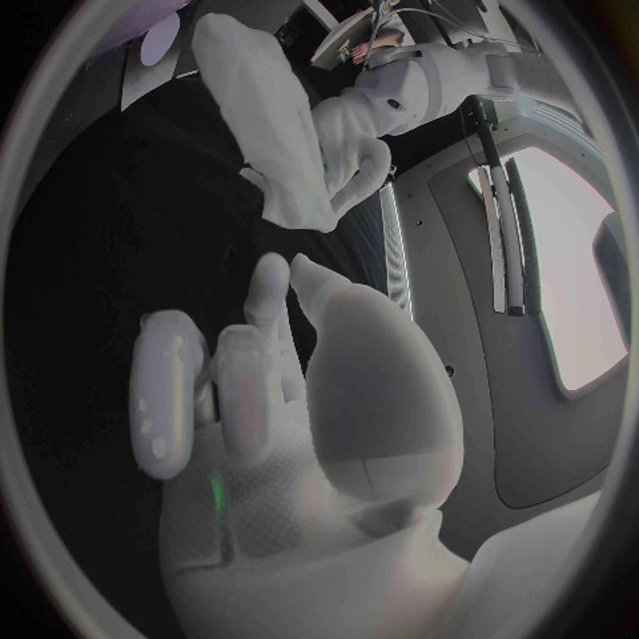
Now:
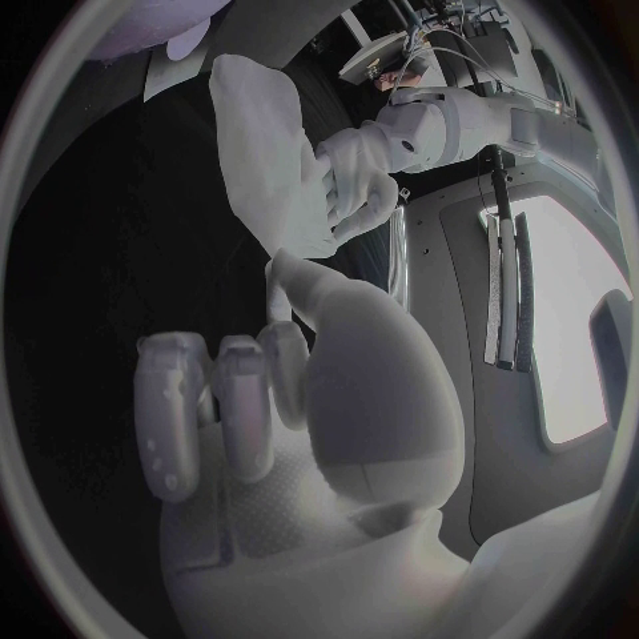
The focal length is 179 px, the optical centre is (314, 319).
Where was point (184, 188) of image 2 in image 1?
[170, 197]
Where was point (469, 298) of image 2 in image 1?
[468, 261]
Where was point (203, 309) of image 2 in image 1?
[202, 313]
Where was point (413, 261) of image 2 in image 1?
[407, 235]
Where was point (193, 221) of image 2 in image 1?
[183, 227]
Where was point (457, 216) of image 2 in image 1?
[446, 182]
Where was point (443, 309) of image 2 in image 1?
[444, 276]
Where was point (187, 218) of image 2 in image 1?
[176, 226]
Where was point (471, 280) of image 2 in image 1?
[468, 242]
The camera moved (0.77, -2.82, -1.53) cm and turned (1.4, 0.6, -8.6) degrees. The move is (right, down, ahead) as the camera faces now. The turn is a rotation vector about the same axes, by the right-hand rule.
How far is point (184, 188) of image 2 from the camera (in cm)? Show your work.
Match in image 1: (170, 197)
Lens distortion: too large to triangulate
Depth by eye ≈ 42.1 cm
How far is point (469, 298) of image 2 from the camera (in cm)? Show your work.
Match in image 1: (468, 261)
Lens distortion: too large to triangulate
Depth by eye ≈ 123.5 cm
